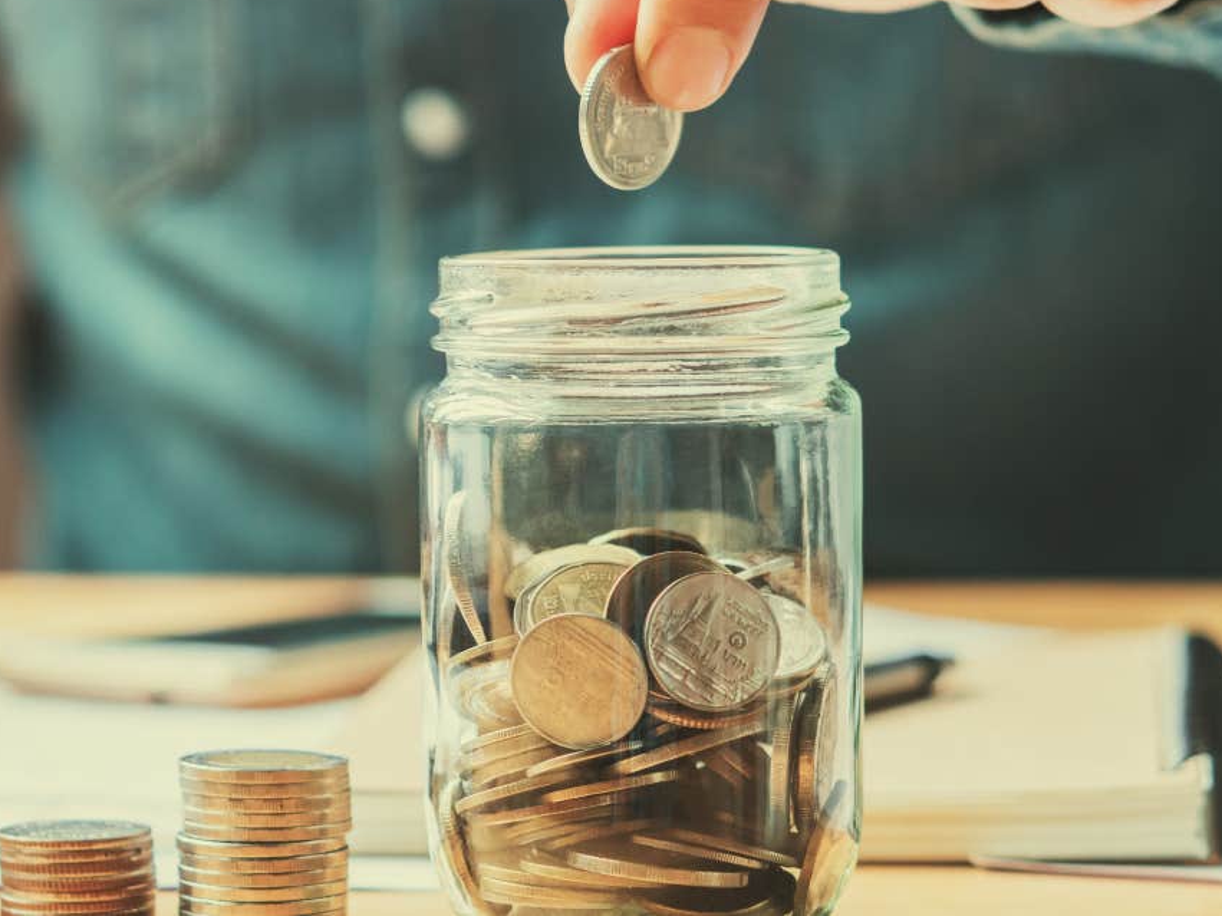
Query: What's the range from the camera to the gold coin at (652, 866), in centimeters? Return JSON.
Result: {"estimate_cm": 47.3}
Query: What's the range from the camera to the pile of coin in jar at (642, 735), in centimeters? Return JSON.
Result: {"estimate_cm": 47.6}
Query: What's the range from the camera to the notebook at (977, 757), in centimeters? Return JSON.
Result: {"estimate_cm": 55.7}
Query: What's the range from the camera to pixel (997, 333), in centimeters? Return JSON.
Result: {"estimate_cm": 96.4}
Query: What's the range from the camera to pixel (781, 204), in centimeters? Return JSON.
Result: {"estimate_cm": 96.5}
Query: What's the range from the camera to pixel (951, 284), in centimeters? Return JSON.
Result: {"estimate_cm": 95.8}
